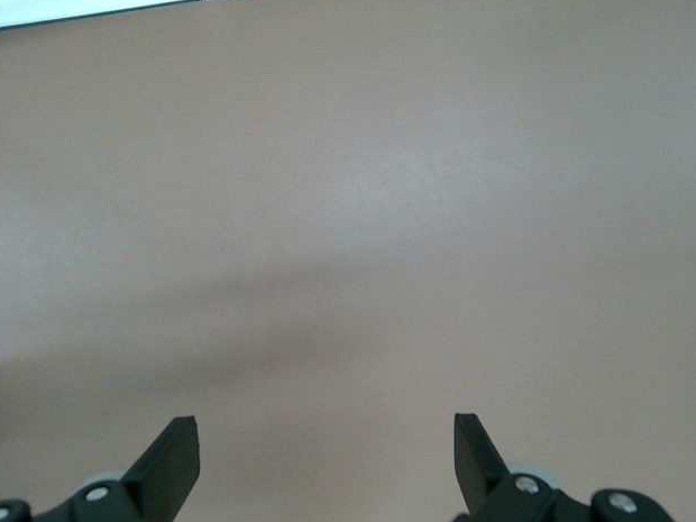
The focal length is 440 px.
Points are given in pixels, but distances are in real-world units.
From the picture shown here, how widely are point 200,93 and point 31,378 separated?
45.6 centimetres

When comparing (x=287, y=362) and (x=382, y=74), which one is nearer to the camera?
(x=382, y=74)

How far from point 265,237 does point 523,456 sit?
0.475 m

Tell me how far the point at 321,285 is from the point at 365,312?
2.75 inches

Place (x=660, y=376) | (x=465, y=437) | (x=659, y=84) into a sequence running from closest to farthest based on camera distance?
(x=465, y=437) < (x=659, y=84) < (x=660, y=376)

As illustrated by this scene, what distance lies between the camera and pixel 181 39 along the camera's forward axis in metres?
0.562

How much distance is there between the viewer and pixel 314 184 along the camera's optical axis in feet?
1.889

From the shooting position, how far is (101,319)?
59.6 centimetres

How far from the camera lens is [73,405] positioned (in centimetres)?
60.6

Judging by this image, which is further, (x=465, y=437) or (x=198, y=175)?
(x=198, y=175)

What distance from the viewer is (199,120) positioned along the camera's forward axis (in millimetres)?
570

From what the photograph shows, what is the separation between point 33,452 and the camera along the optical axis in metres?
0.612

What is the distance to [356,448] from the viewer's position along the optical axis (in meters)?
0.608

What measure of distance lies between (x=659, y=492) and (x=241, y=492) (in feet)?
1.965

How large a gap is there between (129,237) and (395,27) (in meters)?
0.446

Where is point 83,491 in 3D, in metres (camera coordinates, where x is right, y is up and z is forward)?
(-0.064, -0.056, 0.104)

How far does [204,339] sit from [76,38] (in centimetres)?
42.5

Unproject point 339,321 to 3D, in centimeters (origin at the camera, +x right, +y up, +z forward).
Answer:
(-1.1, -8.3, 59.3)

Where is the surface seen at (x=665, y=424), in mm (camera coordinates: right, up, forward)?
(449, -233, 600)

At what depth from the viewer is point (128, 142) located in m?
0.573

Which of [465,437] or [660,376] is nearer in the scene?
[465,437]

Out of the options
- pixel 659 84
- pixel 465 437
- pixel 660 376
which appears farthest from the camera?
pixel 660 376

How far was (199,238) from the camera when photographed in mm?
584
